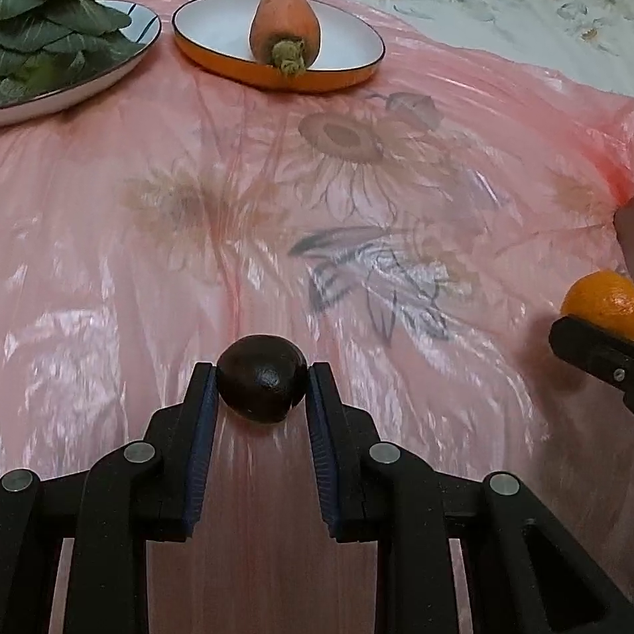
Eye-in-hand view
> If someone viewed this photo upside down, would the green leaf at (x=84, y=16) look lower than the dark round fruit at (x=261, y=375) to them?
yes
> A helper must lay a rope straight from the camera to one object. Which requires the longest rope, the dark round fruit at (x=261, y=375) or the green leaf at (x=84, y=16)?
the green leaf
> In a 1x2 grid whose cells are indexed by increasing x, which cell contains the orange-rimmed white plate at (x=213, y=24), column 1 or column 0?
column 0
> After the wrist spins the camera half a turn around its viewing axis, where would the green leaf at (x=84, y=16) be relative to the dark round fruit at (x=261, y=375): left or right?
right
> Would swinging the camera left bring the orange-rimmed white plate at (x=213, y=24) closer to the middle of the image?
yes
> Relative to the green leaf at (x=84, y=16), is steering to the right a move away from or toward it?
away from
